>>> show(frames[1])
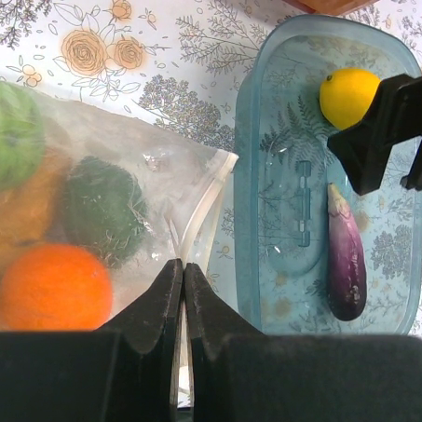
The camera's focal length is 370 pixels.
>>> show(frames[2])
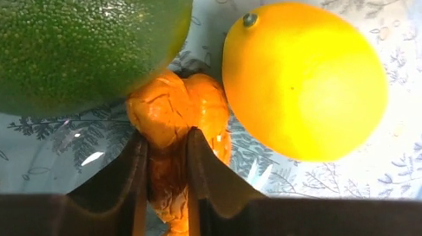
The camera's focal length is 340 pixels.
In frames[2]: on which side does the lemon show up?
Right.
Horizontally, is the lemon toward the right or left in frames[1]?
Right.
